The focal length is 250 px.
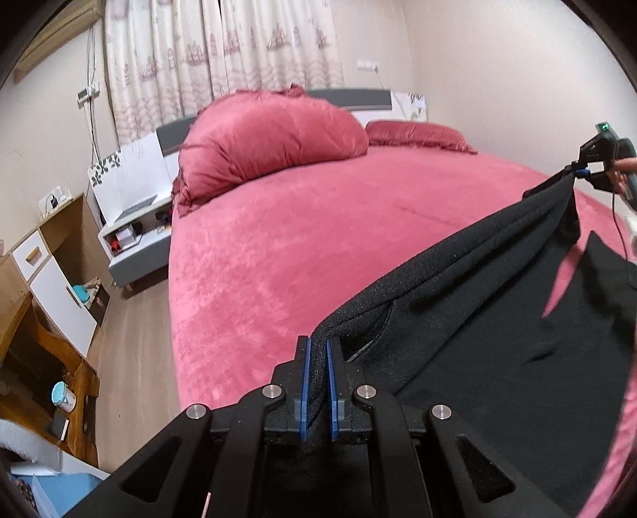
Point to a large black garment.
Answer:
(498,339)

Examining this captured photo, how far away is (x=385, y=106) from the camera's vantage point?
1.671m

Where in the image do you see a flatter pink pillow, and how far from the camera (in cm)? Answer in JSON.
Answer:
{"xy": [418, 134], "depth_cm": 111.8}

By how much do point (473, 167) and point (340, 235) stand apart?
75.4 centimetres

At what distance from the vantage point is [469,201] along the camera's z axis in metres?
0.495

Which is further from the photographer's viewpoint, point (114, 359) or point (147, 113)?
point (147, 113)

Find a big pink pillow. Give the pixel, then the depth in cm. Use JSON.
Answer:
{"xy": [271, 140], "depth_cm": 79.6}

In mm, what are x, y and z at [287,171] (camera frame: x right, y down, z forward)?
(-111, -411, 884)

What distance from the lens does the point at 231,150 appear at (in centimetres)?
74.7

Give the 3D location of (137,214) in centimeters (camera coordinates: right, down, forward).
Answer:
(-102.5, -35.6, 109.6)

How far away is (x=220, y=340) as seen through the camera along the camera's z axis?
0.953ft

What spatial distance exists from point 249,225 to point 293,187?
24.0cm

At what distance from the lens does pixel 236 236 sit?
0.502 metres

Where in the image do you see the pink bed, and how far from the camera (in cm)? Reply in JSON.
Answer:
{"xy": [299, 247], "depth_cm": 42.4}

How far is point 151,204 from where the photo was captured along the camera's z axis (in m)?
1.125

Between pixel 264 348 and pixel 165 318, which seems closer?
pixel 264 348

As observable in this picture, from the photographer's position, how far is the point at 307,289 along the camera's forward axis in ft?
1.103

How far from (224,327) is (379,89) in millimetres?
2205

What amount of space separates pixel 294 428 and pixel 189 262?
479 mm

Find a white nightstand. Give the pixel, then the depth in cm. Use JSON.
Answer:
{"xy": [131, 227], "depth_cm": 117.6}

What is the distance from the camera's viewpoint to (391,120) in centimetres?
122.5

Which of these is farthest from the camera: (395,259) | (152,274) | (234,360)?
(152,274)
